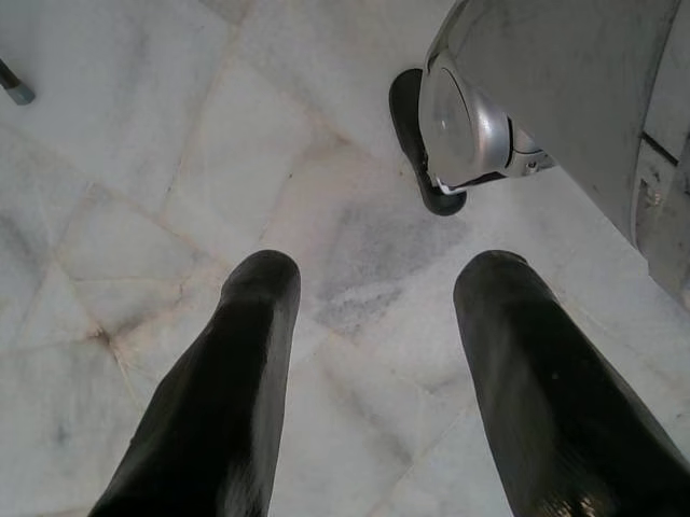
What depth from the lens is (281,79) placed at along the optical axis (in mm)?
540

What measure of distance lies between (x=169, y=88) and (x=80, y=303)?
1.171 feet

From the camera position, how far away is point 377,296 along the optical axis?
63.2 cm

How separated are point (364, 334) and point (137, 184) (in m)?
0.386

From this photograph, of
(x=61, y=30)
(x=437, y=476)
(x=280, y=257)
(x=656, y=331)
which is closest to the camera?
(x=280, y=257)

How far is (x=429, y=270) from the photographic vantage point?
618mm

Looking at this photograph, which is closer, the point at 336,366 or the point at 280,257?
the point at 280,257

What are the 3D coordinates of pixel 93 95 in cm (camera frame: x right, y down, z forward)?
(-33.2, -21.7, 55.8)

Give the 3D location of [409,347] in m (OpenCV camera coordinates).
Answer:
(0.092, 0.129, 0.651)

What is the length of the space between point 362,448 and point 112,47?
681 mm

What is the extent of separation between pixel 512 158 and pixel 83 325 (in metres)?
0.683

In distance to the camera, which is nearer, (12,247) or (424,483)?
(12,247)

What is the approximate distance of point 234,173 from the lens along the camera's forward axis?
0.590 m

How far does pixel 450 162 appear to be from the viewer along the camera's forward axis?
0.300m

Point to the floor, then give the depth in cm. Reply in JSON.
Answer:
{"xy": [140, 163], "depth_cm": 58.1}

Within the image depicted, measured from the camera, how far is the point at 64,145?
576mm

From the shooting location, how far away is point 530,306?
7.9 centimetres

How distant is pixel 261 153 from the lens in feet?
1.899
